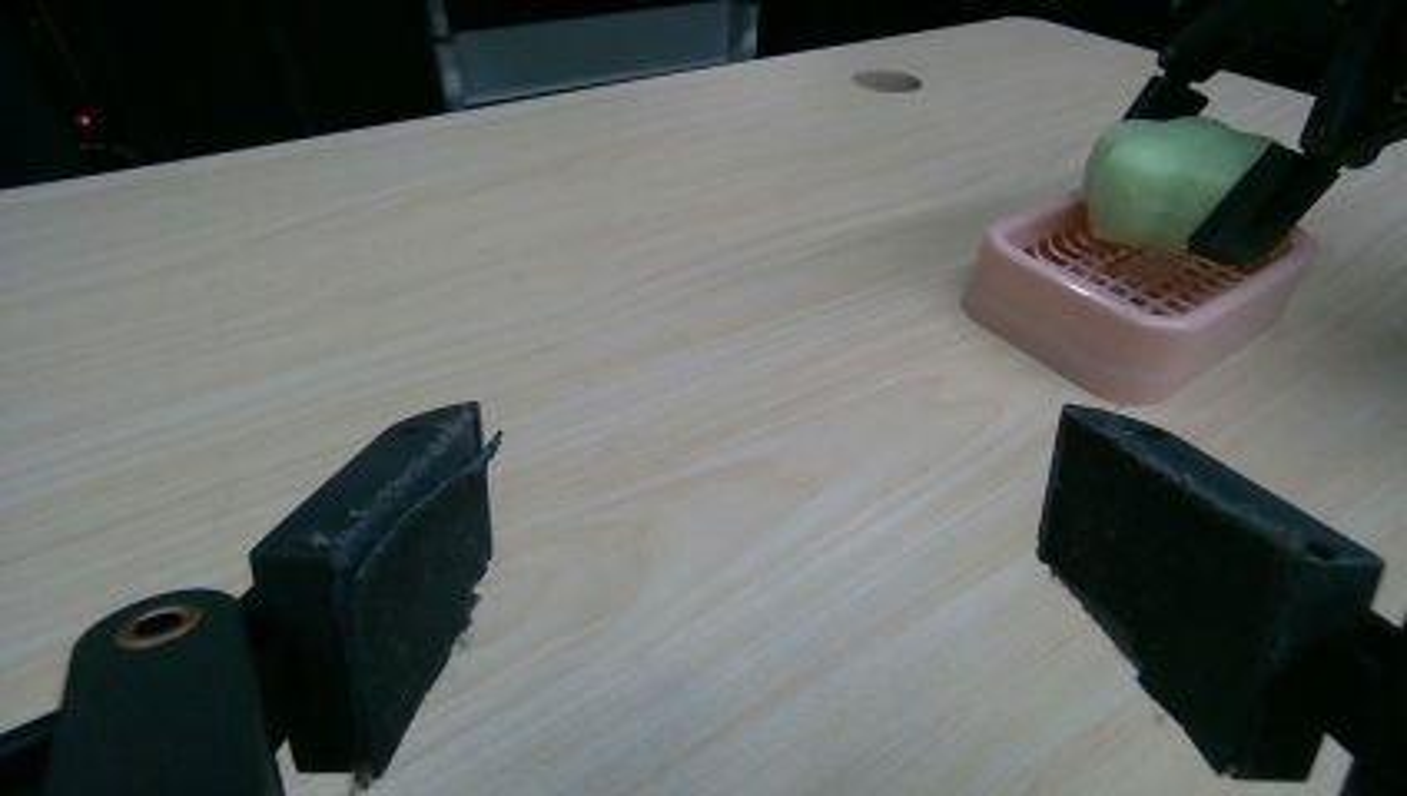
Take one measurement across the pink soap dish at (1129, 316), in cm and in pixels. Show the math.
True span ≈ 11.3 cm
Edges: (973, 281), (1265, 324)
Span in pixels = sqrt((1265 - 973)^2 + (324 - 281)^2) = 295 px
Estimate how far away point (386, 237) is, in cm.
33.0
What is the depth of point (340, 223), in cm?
33.7
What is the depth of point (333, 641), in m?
0.064
